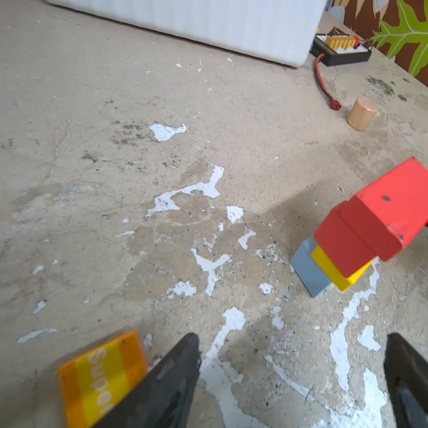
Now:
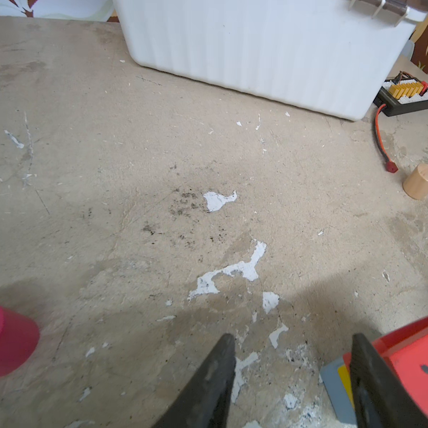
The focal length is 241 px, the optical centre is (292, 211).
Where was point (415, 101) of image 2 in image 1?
[350, 53]
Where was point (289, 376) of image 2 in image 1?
[262, 269]
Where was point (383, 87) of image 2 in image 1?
[319, 38]
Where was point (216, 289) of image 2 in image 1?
[177, 207]
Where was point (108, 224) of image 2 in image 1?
[38, 153]
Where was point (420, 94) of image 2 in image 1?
[354, 47]
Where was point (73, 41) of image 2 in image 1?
out of view
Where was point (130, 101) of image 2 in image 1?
[44, 38]
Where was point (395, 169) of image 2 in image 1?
[339, 106]
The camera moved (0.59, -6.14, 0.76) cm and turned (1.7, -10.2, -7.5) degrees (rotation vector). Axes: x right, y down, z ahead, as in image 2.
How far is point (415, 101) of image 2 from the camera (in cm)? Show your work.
Same point in image 1: (350, 53)
Lens distortion: small, but non-square pixels can throw off triangulation
Depth by eye ≈ 40.8 cm
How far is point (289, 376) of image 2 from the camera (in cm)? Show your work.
Same point in image 1: (262, 269)
Lens distortion: small, but non-square pixels can throw off triangulation
Depth by eye ≈ 16.2 cm
